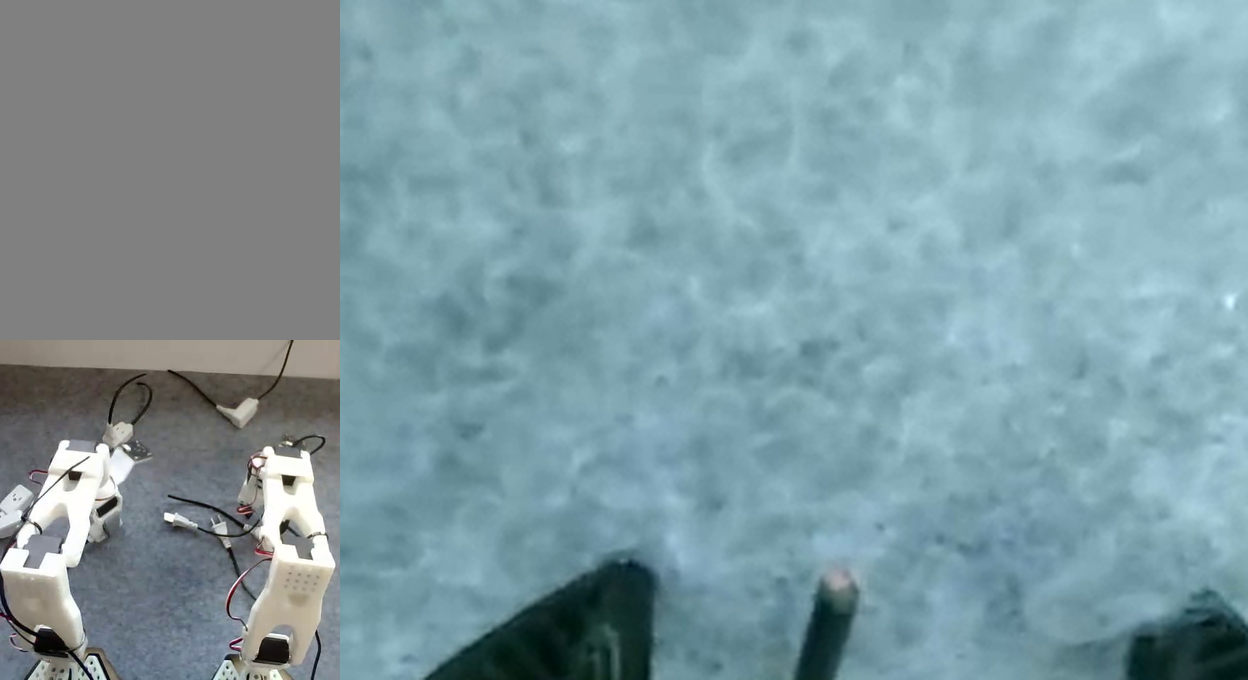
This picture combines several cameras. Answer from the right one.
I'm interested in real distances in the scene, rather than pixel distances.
What's the spatial distance between the point at (1010,479) and the point at (490,54)? 6.0 cm
From the camera, how far is the point at (1207,676)? 10.7 cm
From this vantage point, how far off is the point at (453,407)? 10.7 cm
What distance separates the point at (472,555) from the camera? 11.4 cm
I want to know how far the point at (1010,479) is from the camera. 11.2 cm
What distance separates the point at (490,54) from the camera? 9.4 cm
Distance, the point at (472,555) to the point at (1207,676)? 6.9 cm
